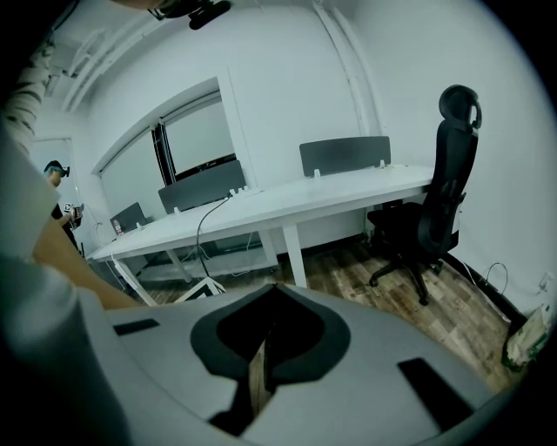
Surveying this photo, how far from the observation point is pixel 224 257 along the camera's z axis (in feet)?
4.861

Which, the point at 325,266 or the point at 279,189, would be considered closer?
the point at 279,189

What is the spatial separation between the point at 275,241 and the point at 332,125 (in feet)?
3.628

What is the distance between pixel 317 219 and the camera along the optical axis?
1.163 meters

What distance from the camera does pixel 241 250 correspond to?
1.554 metres

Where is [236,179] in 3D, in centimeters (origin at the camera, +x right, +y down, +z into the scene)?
(-29.4, -30.2, 90.0)

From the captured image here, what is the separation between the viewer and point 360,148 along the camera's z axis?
82.5 cm

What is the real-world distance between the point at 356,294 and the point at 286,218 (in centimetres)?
81.3

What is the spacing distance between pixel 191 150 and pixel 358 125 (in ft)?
4.930

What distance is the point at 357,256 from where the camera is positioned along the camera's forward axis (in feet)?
3.612

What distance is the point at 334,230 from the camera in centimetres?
121.3

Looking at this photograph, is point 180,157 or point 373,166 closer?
point 373,166

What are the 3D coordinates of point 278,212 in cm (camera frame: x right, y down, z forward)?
(0.5, -2.5, 40.8)

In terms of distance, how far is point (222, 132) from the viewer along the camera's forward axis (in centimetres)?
99.4

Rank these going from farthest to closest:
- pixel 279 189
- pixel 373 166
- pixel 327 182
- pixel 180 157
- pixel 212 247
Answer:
pixel 212 247 > pixel 180 157 > pixel 373 166 > pixel 279 189 > pixel 327 182

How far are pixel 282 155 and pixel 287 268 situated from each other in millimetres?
976

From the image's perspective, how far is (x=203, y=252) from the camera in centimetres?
149.5
